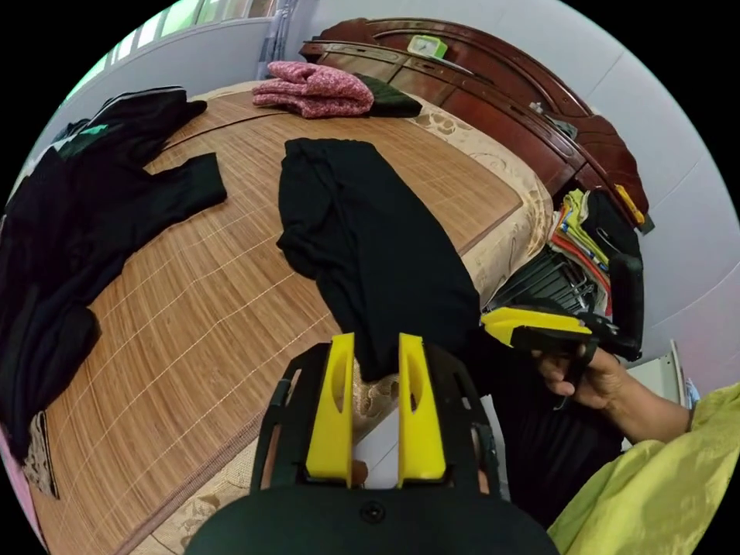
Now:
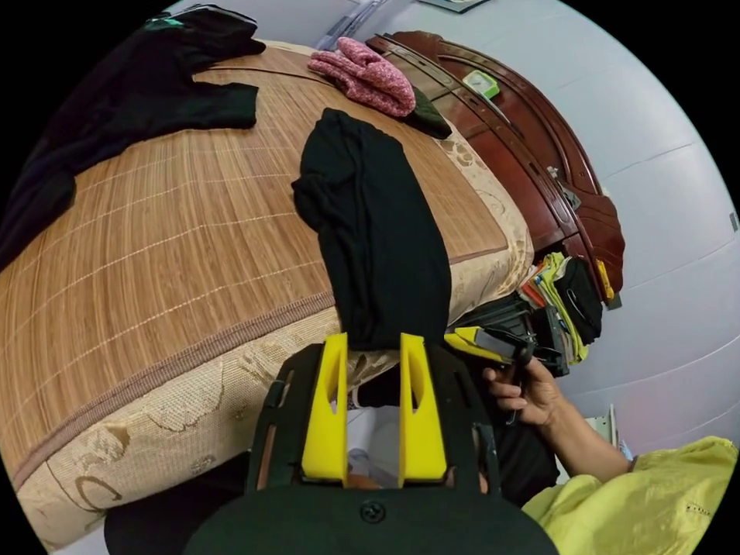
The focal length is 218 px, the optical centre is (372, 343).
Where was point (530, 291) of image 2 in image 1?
[561, 242]
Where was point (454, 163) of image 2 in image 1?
[437, 135]
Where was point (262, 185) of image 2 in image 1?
[254, 258]
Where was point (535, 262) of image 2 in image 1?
[556, 207]
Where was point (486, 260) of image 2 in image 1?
[502, 230]
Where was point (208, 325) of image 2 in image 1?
[254, 404]
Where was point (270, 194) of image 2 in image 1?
[264, 265]
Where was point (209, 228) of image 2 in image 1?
[225, 320]
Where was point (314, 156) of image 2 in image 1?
[290, 202]
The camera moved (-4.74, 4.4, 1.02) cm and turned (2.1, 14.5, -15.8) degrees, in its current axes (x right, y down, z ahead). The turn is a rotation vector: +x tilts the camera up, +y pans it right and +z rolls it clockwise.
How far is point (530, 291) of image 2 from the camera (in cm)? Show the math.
Same point in image 1: (561, 242)
Lens distortion: too large to triangulate
Depth by eye ≈ 81.3 cm
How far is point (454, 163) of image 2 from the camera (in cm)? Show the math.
Same point in image 1: (437, 135)
Lens distortion: too large to triangulate
Depth by eye ≈ 79.8 cm
